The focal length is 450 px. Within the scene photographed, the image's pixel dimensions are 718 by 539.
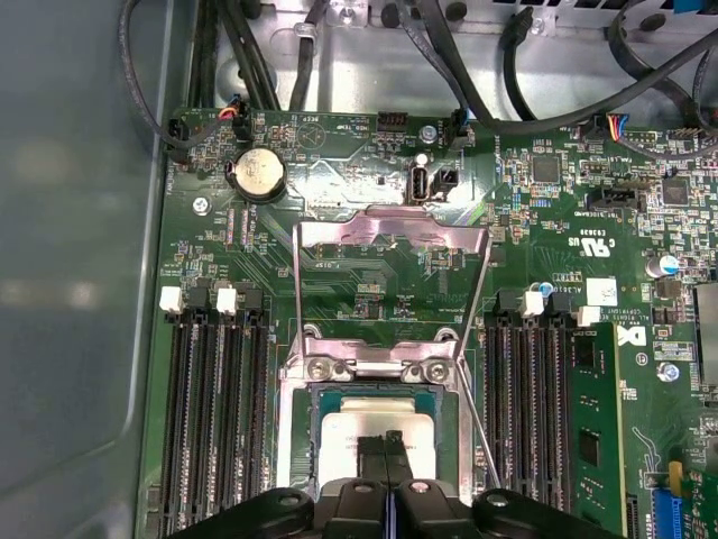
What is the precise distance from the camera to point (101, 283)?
145mm

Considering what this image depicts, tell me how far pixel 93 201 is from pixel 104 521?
0.109 metres

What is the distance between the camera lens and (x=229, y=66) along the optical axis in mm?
210

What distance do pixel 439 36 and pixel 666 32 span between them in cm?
15.7

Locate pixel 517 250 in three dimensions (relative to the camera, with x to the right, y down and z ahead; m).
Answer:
(0.068, -0.010, 0.187)

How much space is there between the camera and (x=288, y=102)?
0.209 m

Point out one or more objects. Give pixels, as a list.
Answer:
- cpu cover (394,235)

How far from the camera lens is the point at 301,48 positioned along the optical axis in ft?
0.698

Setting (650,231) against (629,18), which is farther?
(629,18)

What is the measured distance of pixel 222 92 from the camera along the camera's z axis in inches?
8.26

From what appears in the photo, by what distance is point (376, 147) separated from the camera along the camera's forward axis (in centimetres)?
19.2

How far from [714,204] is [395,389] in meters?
0.162

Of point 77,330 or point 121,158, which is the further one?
point 121,158

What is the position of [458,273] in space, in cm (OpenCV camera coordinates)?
(4.2, 0.0, 18.5)

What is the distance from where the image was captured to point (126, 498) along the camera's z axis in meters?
0.164

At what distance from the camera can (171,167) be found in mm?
187

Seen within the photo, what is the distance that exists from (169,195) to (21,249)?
82 millimetres

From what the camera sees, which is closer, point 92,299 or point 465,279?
point 92,299
